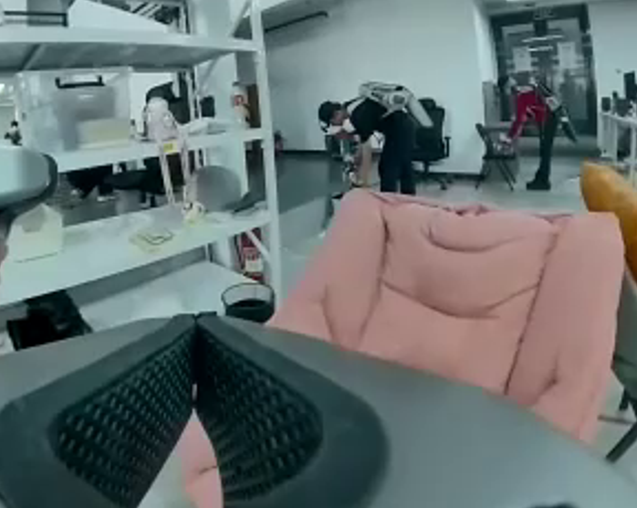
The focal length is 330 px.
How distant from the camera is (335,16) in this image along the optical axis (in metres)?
4.45

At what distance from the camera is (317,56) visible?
4882 millimetres

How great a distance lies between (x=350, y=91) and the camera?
4902 mm

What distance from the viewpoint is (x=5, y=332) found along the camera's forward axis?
0.99 meters

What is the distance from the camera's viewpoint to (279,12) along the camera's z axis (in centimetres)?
430.1

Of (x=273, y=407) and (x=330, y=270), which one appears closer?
(x=273, y=407)

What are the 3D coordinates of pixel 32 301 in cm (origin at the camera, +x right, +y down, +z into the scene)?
(-114.7, 28.5, 110.3)

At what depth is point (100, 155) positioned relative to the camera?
933 millimetres

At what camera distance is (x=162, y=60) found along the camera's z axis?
135.8cm

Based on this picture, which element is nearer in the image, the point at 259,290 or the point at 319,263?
the point at 319,263

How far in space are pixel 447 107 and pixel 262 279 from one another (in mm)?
3755

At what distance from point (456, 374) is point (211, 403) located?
74.9cm

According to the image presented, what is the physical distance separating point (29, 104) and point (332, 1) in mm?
5102

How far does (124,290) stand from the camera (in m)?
1.73

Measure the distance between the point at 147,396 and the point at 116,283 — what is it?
1.91 metres

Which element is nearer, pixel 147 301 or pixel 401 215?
pixel 401 215

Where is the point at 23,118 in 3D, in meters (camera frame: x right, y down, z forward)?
(-0.951, -0.400, 0.744)

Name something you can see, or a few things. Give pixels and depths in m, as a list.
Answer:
- armchair (467,292): 0.764 m
